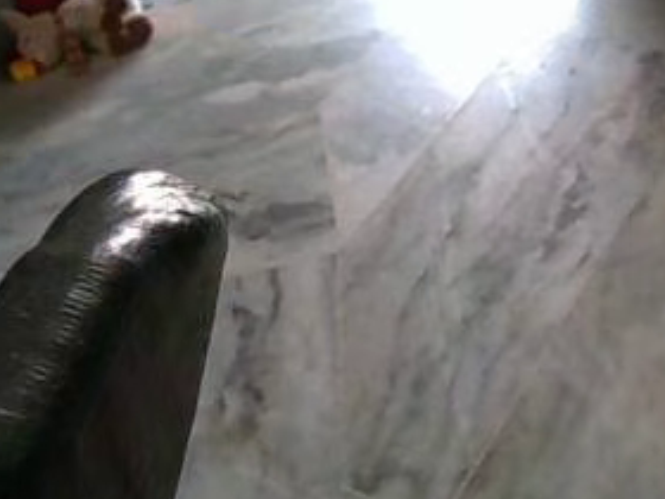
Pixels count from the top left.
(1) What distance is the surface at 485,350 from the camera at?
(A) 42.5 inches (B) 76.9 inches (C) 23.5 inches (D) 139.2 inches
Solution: (A) 42.5 inches
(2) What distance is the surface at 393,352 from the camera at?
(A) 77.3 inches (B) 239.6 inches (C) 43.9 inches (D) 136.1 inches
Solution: (C) 43.9 inches
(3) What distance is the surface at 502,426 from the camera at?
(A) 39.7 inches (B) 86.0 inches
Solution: (A) 39.7 inches
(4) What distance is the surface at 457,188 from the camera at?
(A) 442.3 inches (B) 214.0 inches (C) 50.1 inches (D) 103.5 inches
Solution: (C) 50.1 inches
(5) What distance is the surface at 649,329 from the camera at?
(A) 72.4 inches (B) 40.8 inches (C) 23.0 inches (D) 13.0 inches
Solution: (B) 40.8 inches
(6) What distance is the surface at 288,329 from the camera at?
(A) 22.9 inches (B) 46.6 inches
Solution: (B) 46.6 inches
